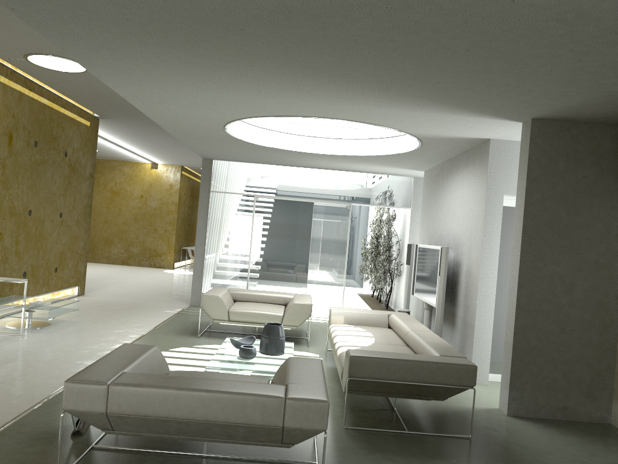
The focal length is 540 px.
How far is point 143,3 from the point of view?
302 centimetres

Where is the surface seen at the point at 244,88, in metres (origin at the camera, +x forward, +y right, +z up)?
(4.66, -0.57, 1.25)

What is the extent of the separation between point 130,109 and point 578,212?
7.00 meters

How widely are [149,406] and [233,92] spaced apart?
114 inches

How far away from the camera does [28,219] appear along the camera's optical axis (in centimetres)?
771

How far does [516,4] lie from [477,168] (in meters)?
3.75

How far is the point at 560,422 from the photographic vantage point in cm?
477

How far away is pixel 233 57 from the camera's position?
3.84 meters

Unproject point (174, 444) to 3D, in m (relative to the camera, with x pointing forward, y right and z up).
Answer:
(3.60, -0.90, -1.43)

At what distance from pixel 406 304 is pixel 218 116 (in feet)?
14.2

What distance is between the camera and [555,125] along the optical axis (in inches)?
191

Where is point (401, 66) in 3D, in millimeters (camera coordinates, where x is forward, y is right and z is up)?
(3715, 639, 1150)

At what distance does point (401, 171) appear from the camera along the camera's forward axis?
928 cm

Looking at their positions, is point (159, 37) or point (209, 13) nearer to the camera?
point (209, 13)

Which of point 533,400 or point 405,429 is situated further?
point 533,400

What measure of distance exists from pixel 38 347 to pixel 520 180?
209 inches

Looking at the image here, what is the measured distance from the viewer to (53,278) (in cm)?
867

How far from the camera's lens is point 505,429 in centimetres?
446

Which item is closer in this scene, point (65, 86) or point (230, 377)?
point (230, 377)

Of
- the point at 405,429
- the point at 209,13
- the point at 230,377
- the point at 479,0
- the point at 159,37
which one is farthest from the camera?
the point at 405,429

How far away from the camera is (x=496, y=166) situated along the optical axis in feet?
19.3

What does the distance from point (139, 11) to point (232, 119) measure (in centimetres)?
294

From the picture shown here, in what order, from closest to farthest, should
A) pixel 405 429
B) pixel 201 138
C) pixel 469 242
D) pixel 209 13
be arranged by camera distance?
pixel 209 13 < pixel 405 429 < pixel 469 242 < pixel 201 138
